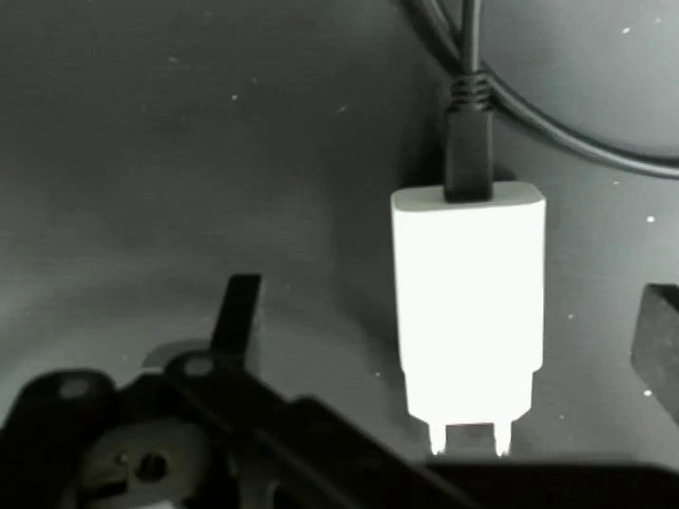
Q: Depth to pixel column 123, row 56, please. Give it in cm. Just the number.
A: 18.4
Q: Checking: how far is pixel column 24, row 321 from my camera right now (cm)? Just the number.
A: 21.5
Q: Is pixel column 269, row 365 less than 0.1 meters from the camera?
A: Nope
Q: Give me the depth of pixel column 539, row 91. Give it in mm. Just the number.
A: 184
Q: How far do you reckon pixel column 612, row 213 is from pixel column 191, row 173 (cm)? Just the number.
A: 11.9
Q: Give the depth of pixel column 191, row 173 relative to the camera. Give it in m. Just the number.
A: 0.196
